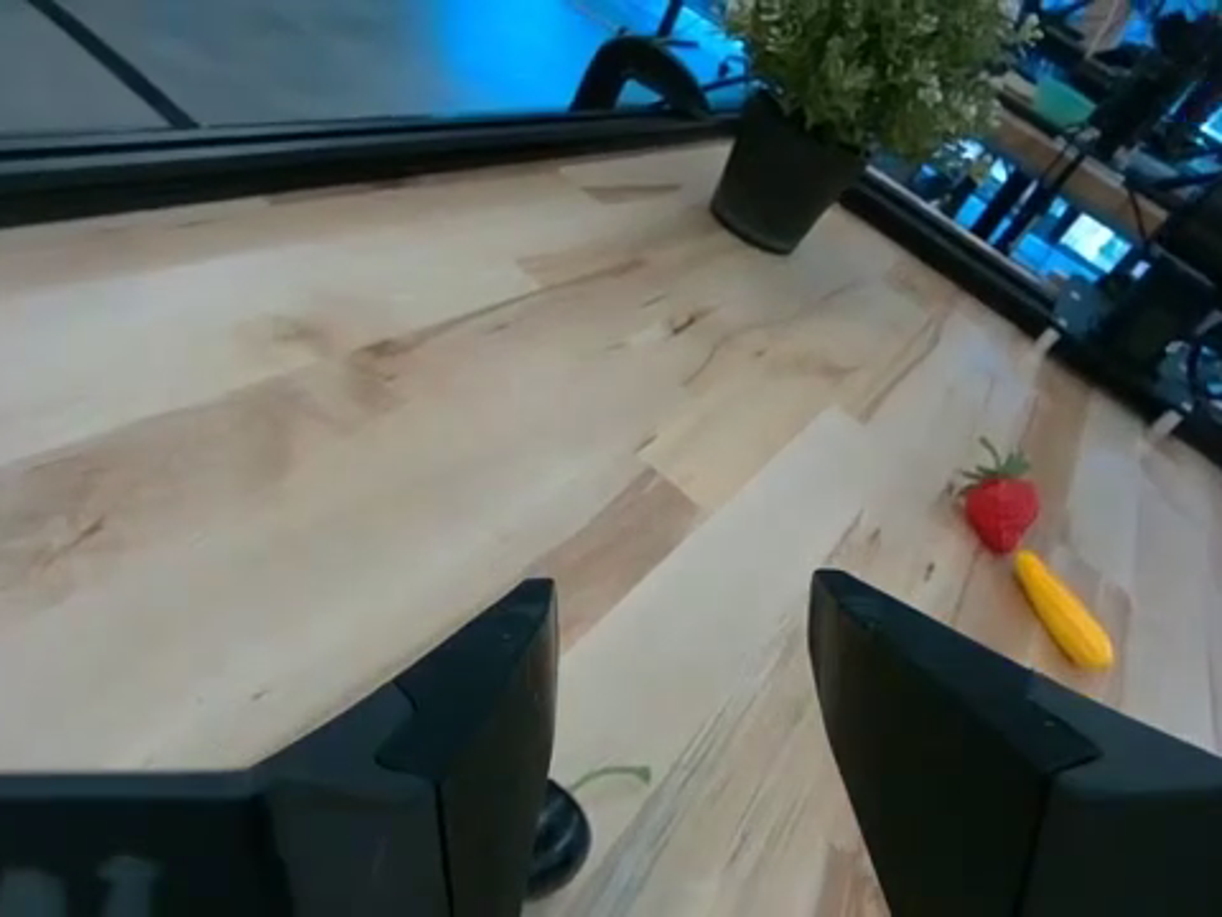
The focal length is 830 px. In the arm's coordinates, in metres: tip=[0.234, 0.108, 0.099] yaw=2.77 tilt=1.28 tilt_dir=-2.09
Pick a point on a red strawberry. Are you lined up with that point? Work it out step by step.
Red strawberry: at (999, 495)
Going straight down, the gripper lands: below the picture
Offset right in the picture ≈ 0.234 m
Offset up in the picture ≈ 0.225 m
Picture right, in the arm's axes = (cos(yaw), sin(yaw)) = (cos(2.77), sin(2.77)) = (-0.932, 0.363)
Picture up, in the arm's axes = (-sin(yaw), cos(yaw)) = (-0.363, -0.932)
Move = offset right × picture right + offset up × picture up = 0.234 × (-0.932, 0.363) + 0.225 × (-0.363, -0.932) = (-0.300, -0.125) m
Goal = tip + move = (0.234, 0.108) + (-0.300, -0.125) = (-0.066, -0.017) m
Distance to move = √((-0.300)² + (-0.125)²) = 0.325 m
Lined up (within 0.02 m)? 0.325 ≥ 0.02, so no
